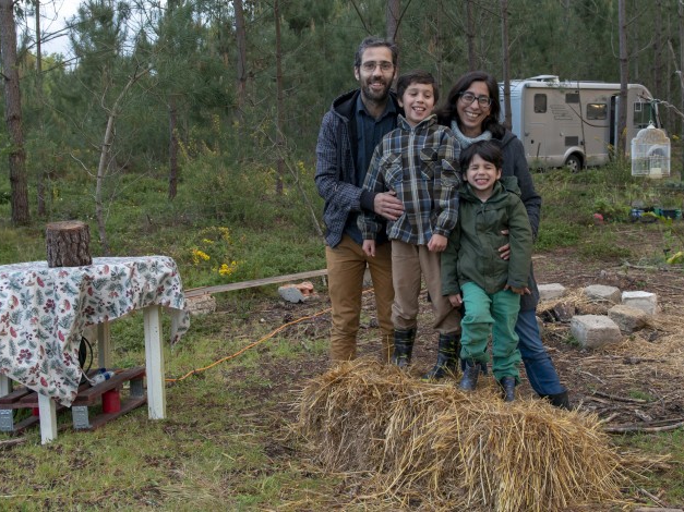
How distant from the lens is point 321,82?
63.6 ft

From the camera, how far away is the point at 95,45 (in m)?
10.8

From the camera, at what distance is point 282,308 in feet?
23.0

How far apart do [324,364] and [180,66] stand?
5386 mm

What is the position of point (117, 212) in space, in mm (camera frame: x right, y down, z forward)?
(-3413, -654, 12153)

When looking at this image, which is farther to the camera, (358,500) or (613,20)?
(613,20)

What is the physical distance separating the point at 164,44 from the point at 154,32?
478mm

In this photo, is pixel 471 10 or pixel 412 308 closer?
pixel 412 308

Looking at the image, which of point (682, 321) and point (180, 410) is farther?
point (682, 321)

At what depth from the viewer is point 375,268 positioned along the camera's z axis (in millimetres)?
4084

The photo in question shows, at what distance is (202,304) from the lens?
6844mm

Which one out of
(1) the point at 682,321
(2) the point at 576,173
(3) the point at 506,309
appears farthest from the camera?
(2) the point at 576,173

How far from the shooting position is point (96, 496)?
131 inches

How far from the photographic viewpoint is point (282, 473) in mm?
3499

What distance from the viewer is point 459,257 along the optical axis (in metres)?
3.65

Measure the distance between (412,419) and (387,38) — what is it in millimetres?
5475

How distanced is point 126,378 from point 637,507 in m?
2.71

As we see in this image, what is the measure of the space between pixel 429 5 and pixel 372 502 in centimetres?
1293

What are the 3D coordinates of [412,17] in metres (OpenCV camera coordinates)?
(1.34, -4.50, 15.18)

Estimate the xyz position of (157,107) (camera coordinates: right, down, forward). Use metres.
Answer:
(-2.57, -2.07, 11.14)

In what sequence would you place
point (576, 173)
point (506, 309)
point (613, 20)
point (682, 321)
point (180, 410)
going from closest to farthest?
point (506, 309), point (180, 410), point (682, 321), point (576, 173), point (613, 20)

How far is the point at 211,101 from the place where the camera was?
11910 mm

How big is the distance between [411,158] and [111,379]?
2.03 metres
